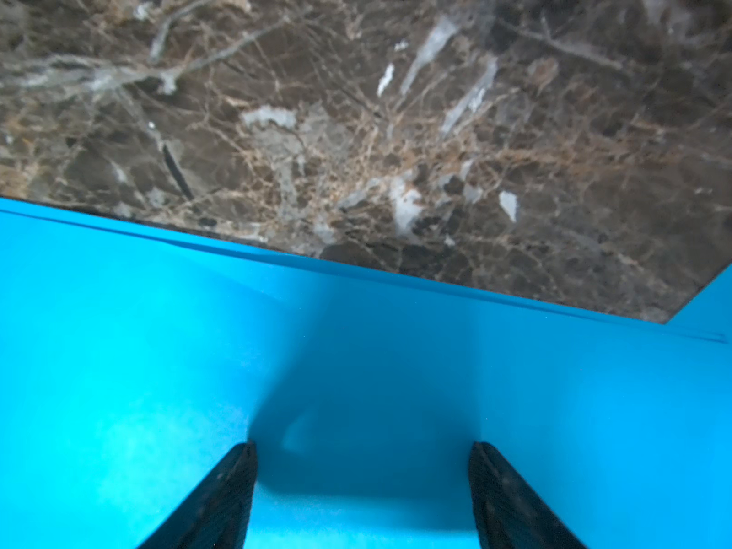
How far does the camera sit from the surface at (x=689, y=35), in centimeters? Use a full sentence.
Seen from the camera, the surface at (x=689, y=35) lies at a depth of 9.1 cm.
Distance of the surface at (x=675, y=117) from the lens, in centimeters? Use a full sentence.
By my estimate, the surface at (x=675, y=117) is 9.2 cm from the camera.
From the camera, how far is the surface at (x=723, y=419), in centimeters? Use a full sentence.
The camera is separated from the surface at (x=723, y=419) by 9.6 cm.
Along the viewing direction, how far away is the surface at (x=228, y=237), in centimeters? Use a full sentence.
By my estimate, the surface at (x=228, y=237) is 9.1 cm from the camera.
